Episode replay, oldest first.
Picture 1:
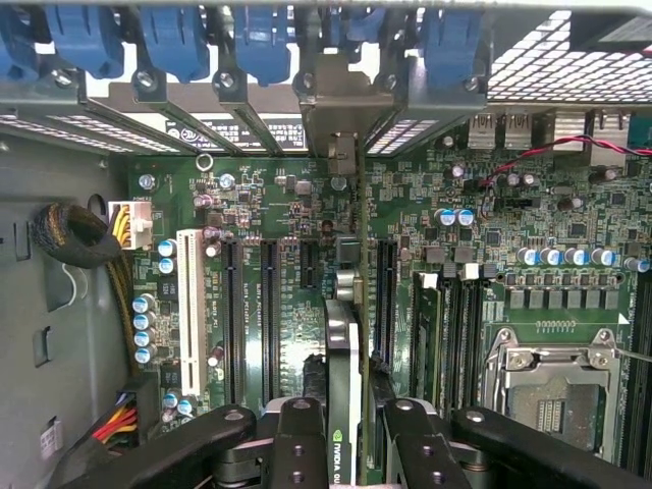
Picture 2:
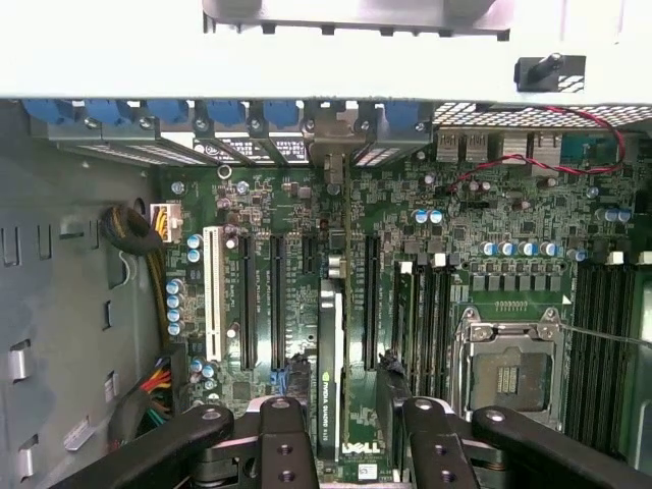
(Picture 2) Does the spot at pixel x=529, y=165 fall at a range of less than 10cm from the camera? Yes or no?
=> no
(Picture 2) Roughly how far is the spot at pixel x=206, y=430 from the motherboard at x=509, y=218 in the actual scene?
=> 23.6cm
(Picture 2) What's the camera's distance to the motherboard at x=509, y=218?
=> 26.3cm
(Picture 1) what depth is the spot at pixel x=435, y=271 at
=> 21.3cm
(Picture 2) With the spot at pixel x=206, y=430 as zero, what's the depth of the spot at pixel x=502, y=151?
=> 14.0cm
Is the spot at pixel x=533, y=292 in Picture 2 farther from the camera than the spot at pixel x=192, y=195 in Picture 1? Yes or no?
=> yes
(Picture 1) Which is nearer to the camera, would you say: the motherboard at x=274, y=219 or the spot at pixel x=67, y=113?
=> the spot at pixel x=67, y=113
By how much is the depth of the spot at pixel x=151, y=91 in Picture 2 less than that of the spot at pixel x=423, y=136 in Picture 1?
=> 3.5cm
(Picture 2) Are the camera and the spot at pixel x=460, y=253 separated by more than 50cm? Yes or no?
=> no
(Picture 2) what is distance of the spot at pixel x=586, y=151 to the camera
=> 25.5cm
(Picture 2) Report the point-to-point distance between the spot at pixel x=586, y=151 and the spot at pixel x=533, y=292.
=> 9.7cm
